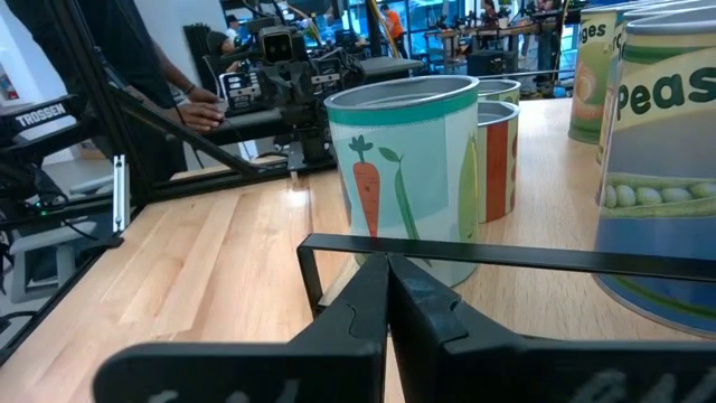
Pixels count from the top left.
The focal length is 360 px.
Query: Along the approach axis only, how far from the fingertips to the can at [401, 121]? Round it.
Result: 4 centimetres
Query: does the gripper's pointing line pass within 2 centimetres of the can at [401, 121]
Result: no
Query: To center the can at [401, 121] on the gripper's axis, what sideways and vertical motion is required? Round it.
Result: right 1 centimetre / up 4 centimetres
